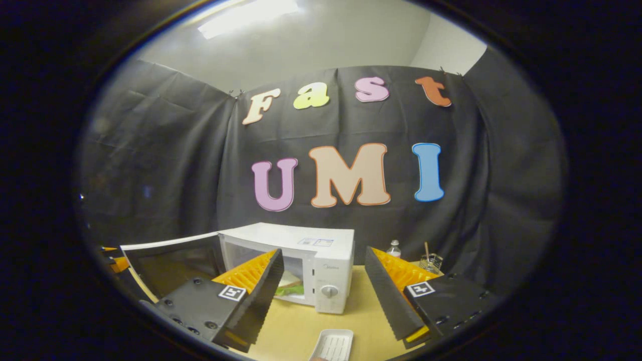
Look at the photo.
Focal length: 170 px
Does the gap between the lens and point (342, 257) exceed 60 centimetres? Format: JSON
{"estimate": false}

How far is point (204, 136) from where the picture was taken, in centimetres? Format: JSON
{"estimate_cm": 82.3}

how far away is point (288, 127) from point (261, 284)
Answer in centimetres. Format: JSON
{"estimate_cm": 86.6}

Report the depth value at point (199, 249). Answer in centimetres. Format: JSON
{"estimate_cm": 31.5}

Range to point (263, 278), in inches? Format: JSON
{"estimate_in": 3.5}

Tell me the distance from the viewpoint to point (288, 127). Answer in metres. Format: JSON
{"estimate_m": 0.821}

